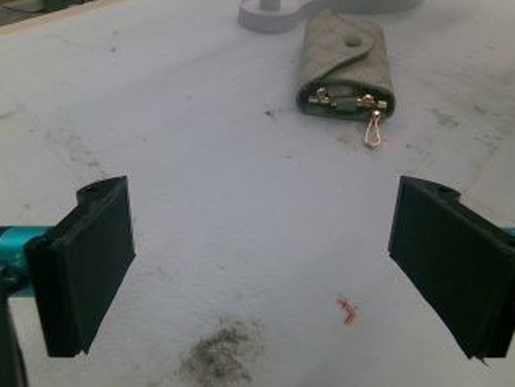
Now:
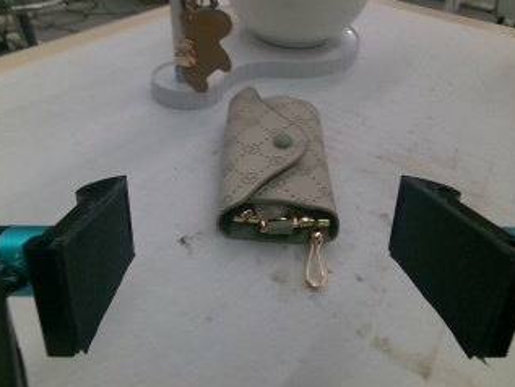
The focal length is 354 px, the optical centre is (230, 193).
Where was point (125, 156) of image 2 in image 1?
[220, 61]
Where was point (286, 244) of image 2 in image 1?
[350, 121]
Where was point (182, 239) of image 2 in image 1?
[268, 112]
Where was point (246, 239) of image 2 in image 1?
[317, 116]
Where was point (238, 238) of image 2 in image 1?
[311, 114]
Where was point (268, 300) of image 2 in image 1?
[334, 151]
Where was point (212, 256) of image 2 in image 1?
[290, 123]
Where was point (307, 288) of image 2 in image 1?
[365, 147]
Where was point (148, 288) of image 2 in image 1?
[243, 137]
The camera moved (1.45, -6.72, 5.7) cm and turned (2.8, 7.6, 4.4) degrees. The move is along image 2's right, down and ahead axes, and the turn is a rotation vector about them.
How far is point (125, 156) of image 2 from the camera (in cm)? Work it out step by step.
Same point in image 1: (220, 61)
Lens distortion: small
With the camera's turn undone = (220, 61) rotated by (-2.8, -7.6, -4.4) degrees = (164, 82)
Disparity in y = 82 - 156 = -74 px
Pixels from centre = 82 - 193 = -111 px
Depth = (focal length * move down - pixels from centre * move ahead) / disparity = (354 * (-6.72) - (-111) * 5.7) / (-74) = (-2378.88 - (-632.7)) / (-74) = -1746.18 / (-74) = 23.6 cm
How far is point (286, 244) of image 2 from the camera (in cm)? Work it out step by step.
Same point in image 1: (350, 121)
Lens distortion: small
With the camera's turn undone = (350, 121) rotated by (-2.8, -7.6, -4.4) degrees = (294, 134)
Disparity in y = 134 - 244 = -110 px
Pixels from centre = 134 - 193 = -59 px
Depth = (focal length * move down - pixels from centre * move ahead) / disparity = (354 * (-6.72) - (-59) * 5.7) / (-110) = (-2378.88 - (-336.3)) / (-110) = -2042.58 / (-110) = 18.6 cm
